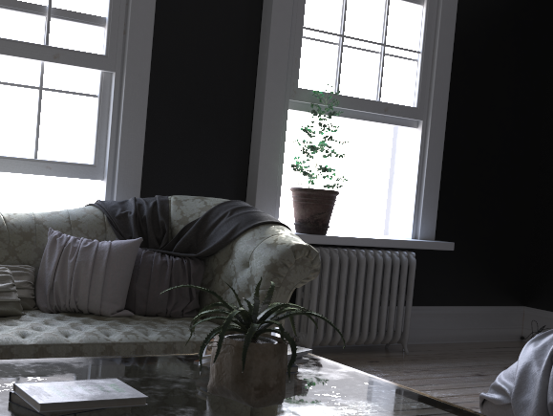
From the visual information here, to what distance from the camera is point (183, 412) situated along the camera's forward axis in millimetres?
2353

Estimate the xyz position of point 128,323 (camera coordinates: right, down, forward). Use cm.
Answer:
(-79, 61, 446)

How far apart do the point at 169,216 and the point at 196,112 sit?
1.20 metres

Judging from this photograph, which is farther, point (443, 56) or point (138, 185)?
point (443, 56)

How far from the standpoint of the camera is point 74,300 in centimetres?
451

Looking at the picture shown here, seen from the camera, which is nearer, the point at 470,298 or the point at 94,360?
the point at 94,360

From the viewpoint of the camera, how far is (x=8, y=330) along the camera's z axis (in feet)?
12.8

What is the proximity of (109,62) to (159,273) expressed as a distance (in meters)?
1.60

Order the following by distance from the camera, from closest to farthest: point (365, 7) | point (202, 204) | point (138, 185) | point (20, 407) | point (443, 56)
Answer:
1. point (20, 407)
2. point (202, 204)
3. point (138, 185)
4. point (365, 7)
5. point (443, 56)

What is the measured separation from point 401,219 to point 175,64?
256 centimetres

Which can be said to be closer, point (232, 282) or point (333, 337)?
point (232, 282)

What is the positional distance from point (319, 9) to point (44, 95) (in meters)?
2.27

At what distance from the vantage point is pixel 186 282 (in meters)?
4.80

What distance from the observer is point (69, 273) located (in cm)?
454

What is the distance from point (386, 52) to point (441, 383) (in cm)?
269

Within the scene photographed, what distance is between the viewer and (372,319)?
664cm

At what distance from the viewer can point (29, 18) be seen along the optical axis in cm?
525

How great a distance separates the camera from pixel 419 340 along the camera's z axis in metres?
7.38

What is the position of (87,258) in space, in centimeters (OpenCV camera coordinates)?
(-104, 28, 458)

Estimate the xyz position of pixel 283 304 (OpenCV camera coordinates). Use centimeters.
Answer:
(2, 29, 256)

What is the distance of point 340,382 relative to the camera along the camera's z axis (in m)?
2.95

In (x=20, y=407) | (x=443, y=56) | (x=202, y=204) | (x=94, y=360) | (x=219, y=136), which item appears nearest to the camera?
(x=20, y=407)

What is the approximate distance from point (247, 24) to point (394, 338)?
2706mm
